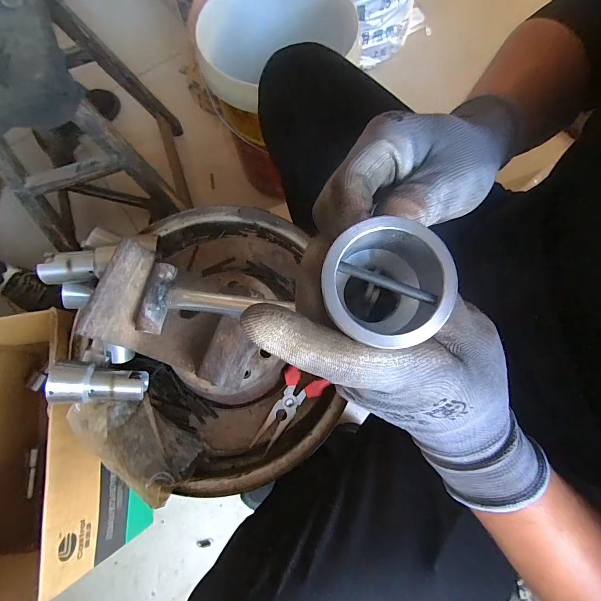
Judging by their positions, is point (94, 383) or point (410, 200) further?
point (94, 383)

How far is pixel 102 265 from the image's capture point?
37.3 centimetres

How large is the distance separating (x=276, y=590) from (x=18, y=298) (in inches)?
30.55

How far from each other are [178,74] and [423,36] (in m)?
0.739

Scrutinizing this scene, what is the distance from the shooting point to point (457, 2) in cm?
103.6

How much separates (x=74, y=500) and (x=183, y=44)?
1198 millimetres

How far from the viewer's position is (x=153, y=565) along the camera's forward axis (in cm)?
66.6

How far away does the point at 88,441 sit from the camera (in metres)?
0.395

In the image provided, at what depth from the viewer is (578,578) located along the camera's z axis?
0.625ft

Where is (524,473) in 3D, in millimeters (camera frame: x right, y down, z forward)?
(122, 94, 185)

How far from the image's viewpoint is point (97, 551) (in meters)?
0.503

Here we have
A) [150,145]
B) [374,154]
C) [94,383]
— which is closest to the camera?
[374,154]

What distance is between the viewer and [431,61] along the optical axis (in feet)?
3.379

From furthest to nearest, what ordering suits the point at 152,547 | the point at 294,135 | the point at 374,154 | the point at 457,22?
1. the point at 457,22
2. the point at 152,547
3. the point at 294,135
4. the point at 374,154

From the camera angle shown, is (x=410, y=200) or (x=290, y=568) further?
(x=290, y=568)

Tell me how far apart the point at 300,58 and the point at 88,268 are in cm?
35.4

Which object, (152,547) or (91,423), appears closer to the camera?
(91,423)

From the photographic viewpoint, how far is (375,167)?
0.168 metres

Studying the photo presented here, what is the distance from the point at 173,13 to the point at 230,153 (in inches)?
20.67

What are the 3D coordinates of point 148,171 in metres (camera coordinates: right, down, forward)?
(-0.281, -0.239, 0.628)

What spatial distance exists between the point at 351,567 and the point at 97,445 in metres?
0.303

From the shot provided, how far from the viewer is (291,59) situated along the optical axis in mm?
420

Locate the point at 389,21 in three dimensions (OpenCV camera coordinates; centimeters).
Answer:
(23.8, -75.0, 91.3)
